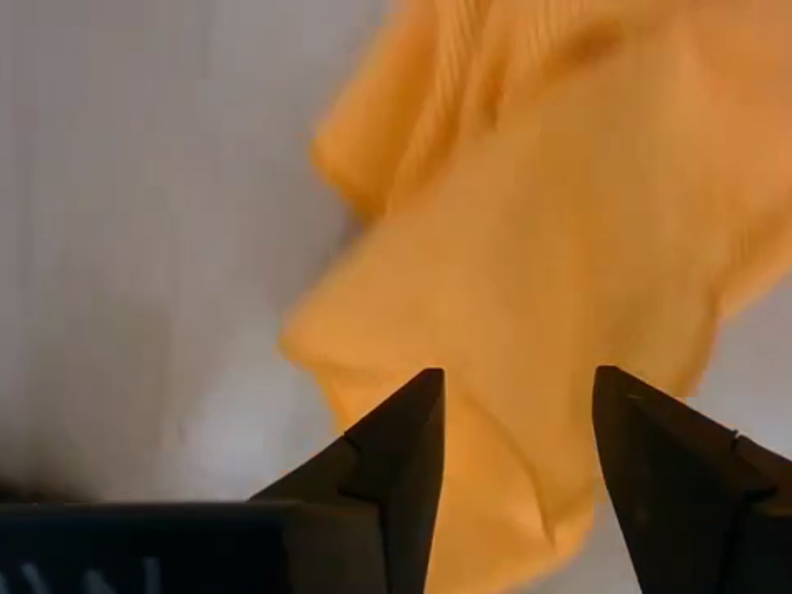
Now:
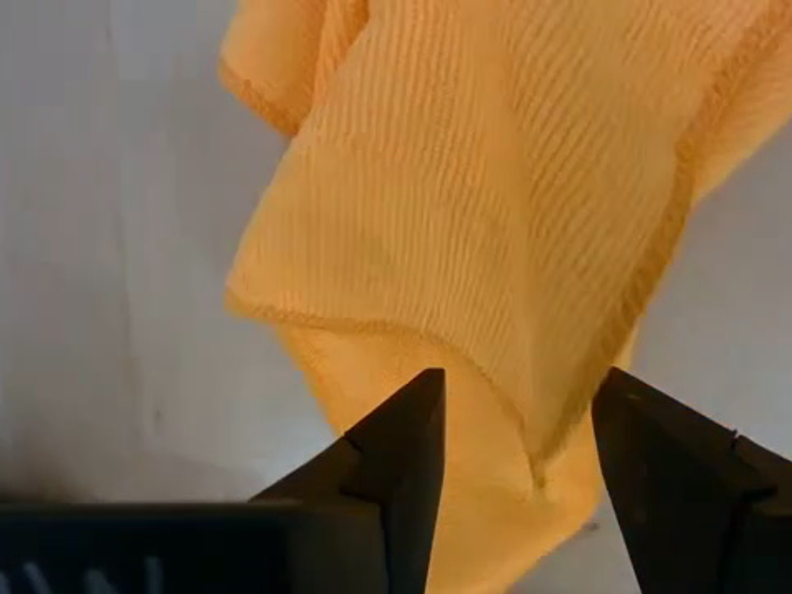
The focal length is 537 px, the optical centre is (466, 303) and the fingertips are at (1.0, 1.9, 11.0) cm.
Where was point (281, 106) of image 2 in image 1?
[363, 189]
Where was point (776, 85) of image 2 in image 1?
[786, 242]
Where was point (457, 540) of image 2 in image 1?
[460, 552]
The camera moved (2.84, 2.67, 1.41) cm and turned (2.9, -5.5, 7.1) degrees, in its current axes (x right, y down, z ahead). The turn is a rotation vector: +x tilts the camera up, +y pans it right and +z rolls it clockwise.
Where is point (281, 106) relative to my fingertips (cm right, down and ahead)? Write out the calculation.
Same point in image 1: (363, 189)
Lens distortion: small
Without the rotation = (363, 189) rotated by (-2.9, 5.5, -7.1) degrees = (405, 229)
Disparity in x = 405 − 281 = 124 px
Pixels from centre = 405 − 466 = -61 px
Depth = (focal length × move right − pixels from centre × move ahead) ÷ disparity = (537 × 2.84 − (-61) × 1.41) ÷ 124 = (1525.08 − (-86.01)) ÷ 124 = 1611.09 ÷ 124 = 13.0 cm
Right of the camera = (x − centre x) × depth ÷ focal length = (281 − 466) × 13.0 ÷ 537 = -4.5 cm
Down from the camera = (y − centre y) × depth ÷ focal length = (106 − 303) × 13.0 ÷ 537 = -4.8 cm
From the fingertips = (right, down, depth) − fingertips = (-4.5, -4.8, 13.0) − (1.0, 1.9, 11.0) = (-5.5, -6.7, 2.0) cm
Would the fingertips close on that exact spot? no
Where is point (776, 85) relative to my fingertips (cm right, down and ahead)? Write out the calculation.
Same point in image 1: (786, 242)
Lens distortion: small
Without the rotation = (786, 242) rotated by (-2.9, 5.5, -7.1) degrees = (849, 222)
Disparity in y = 222 − 85 = 137 px
Pixels from centre = 222 − 303 = -81 px
Depth = (focal length × move down − pixels from centre × move ahead) ÷ disparity = (537 × 2.67 − (-81) × 1.41) ÷ 137 = (1433.79 − (-114.21)) ÷ 137 = 1548 ÷ 137 = 11.3 cm
Right of the camera = (x − centre x) × depth ÷ focal length = (776 − 466) × 11.3 ÷ 537 = 6.5 cm
Down from the camera = (y − centre y) × depth ÷ focal length = (85 − 303) × 11.3 ÷ 537 = -4.6 cm
From the fingertips = (right, down, depth) − fingertips = (6.5, -4.6, 11.3) − (1.0, 1.9, 11.0) = (5.5, -6.5, 0.3) cm
Would the fingertips close on that exact spot? no
